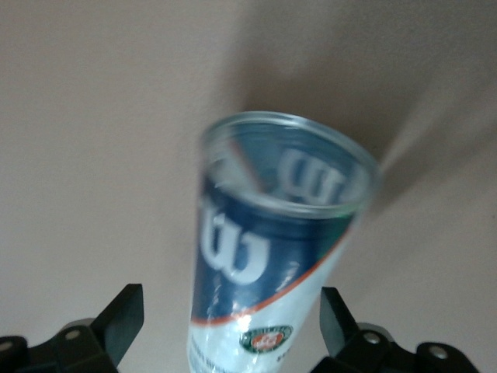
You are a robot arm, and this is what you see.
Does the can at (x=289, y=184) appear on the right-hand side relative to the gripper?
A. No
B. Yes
B
